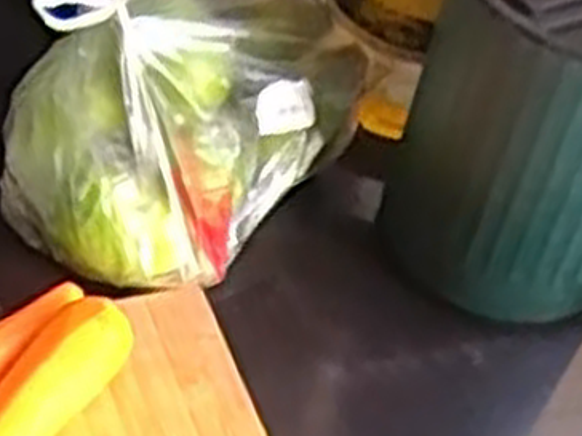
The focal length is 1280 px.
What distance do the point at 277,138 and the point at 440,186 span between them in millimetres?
102

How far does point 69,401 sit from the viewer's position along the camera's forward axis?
65.9cm

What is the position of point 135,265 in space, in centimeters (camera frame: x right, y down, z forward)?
(-8.8, 2.7, 71.9)

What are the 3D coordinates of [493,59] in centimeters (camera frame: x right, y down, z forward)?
(10.4, -8.2, 67.2)

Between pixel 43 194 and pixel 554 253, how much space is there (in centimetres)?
29.1

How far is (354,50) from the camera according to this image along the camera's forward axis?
83.5 cm

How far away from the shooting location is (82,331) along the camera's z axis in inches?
26.21

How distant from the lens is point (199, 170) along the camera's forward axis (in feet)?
2.374

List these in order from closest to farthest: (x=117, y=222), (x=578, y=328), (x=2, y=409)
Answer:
(x=2, y=409) < (x=117, y=222) < (x=578, y=328)

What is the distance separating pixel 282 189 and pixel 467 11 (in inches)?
6.66

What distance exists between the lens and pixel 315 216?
2.999ft

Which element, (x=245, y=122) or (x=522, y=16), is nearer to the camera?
(x=522, y=16)

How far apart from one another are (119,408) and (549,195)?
0.846 feet

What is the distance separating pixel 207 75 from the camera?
74.9cm

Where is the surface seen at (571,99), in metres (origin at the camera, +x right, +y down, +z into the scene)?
(0.141, -0.059, 0.657)

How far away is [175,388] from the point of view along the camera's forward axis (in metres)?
0.692

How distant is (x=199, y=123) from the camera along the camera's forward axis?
27.77 inches

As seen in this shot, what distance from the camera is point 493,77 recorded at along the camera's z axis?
680mm

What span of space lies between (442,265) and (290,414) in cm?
14.0

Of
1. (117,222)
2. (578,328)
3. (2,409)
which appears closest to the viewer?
(2,409)

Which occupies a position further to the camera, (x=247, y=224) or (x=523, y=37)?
(x=247, y=224)

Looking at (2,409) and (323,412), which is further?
(323,412)

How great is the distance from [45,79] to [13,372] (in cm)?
19.8
